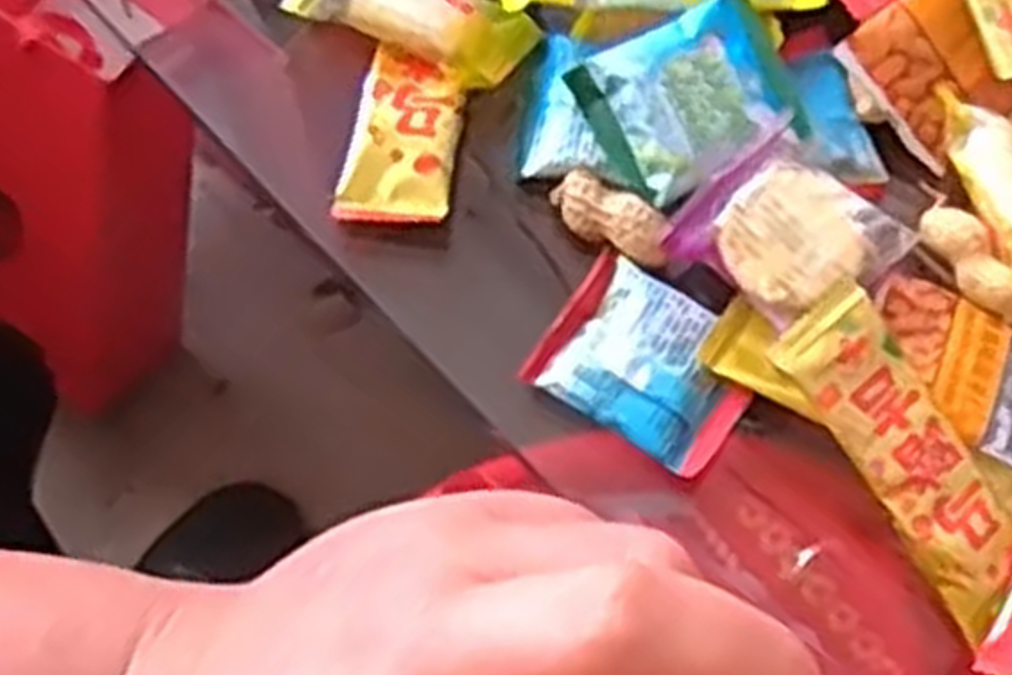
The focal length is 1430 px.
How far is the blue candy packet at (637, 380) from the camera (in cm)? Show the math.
Edge pixels: (562, 312), (737, 423)
Actual size ≈ 5.9 cm
Apparent size = sqrt((737 - 562)^2 + (423 - 312)^2) = 207 px
Distance = focal length * actual size / apparent size = 1430 * 5.9 / 207 = 40.8 cm
